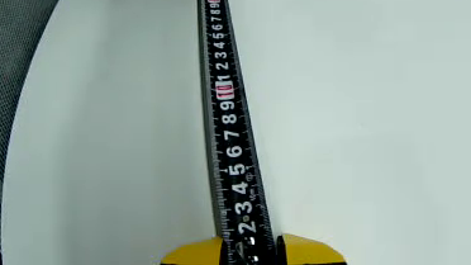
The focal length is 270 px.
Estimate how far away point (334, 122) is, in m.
0.164
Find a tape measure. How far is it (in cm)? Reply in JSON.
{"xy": [239, 200], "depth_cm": 12.5}
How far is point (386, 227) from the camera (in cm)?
12.9
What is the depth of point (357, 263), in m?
0.120
